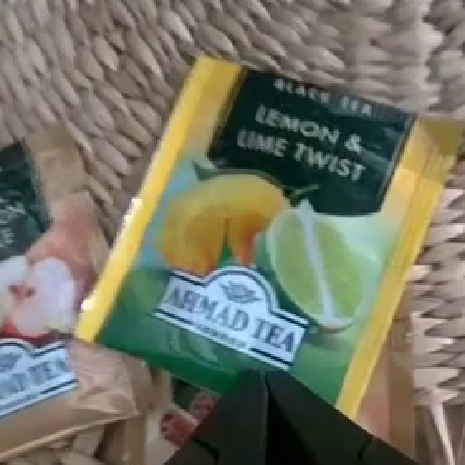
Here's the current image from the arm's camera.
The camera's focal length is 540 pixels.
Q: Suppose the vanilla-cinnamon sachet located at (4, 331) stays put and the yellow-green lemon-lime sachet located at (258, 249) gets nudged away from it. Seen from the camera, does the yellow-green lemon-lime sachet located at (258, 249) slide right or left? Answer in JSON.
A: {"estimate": "right"}
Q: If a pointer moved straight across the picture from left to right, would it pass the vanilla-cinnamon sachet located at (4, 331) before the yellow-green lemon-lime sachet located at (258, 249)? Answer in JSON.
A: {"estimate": "yes"}
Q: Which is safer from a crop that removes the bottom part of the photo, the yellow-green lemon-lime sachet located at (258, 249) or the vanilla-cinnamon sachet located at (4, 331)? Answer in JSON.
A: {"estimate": "the yellow-green lemon-lime sachet"}
